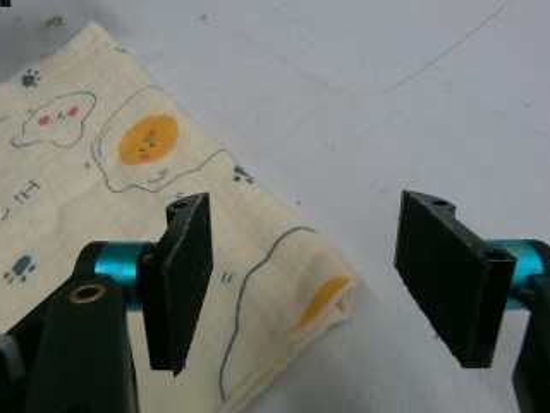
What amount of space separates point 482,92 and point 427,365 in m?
0.137

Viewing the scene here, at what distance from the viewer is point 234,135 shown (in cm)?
20.4

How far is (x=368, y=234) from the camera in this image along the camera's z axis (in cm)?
15.5

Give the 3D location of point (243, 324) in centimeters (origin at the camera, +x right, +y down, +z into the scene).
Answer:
(-1.2, 4.5, 14.4)

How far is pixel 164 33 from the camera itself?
0.282 meters

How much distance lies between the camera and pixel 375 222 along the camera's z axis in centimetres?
15.8

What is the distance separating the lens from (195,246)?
0.279 feet

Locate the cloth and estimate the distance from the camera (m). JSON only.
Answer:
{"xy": [73, 172], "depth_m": 0.213}

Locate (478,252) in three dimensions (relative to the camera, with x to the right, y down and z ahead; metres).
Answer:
(0.038, 0.008, 0.070)

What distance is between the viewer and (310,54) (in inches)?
9.12

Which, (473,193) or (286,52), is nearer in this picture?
(473,193)

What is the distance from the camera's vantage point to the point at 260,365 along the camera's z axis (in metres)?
0.134

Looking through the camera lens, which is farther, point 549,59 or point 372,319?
point 549,59

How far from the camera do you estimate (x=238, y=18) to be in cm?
27.3

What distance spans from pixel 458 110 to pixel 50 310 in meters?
0.187

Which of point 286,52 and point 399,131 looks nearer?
point 399,131

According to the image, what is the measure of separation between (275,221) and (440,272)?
8.8cm

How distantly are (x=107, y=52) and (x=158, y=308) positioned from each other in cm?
27.6
